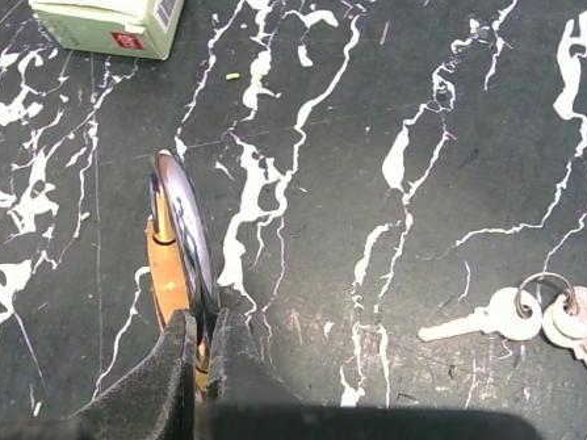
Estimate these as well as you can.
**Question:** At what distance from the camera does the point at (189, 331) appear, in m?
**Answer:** approx. 0.121 m

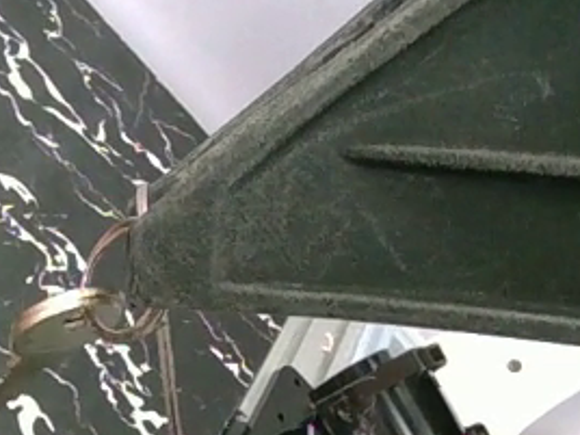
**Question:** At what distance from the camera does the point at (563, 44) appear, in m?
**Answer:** approx. 0.134 m

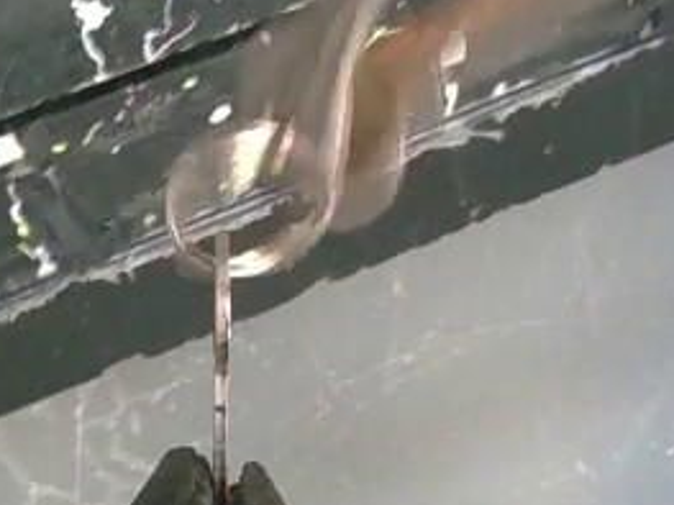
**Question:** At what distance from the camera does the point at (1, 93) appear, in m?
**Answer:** approx. 0.347 m

